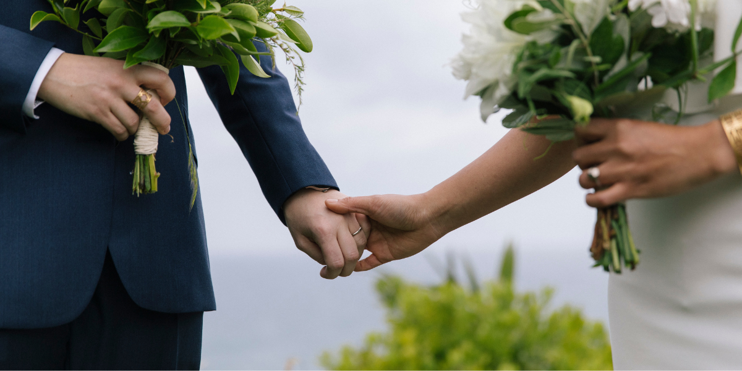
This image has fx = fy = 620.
The distance from the camera to the spot at column 402, row 220 exceeds that to the white twine wrap near column 147, row 127 by 317mm.
In camera coordinates, the white dress shirt cuff has a depth of 864mm.
As for the spot at column 283, row 125 and the spot at column 565, row 76, the farther away is the spot at column 283, row 125.
Measured in 3D, the distance from the white dress shirt cuff near column 38, row 82 to the white twine wrap near column 147, row 127 is 155mm.
The spot at column 651, row 254 has a depth from the camera of 833mm.
